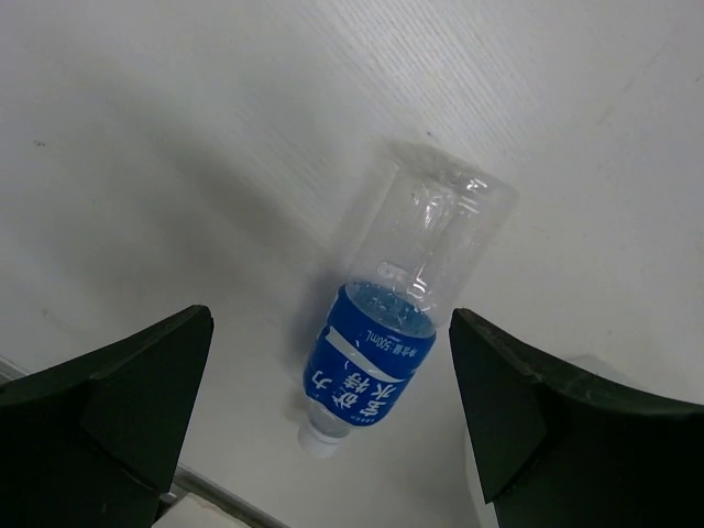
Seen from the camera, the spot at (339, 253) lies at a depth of 27.9 centimetres.
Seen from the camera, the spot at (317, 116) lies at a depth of 24.6 centimetres.
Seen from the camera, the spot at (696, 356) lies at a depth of 34.7 centimetres.
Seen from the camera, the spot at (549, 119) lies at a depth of 26.1 centimetres.
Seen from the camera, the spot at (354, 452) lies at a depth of 34.5 centimetres.
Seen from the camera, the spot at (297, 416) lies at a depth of 32.5 centimetres.
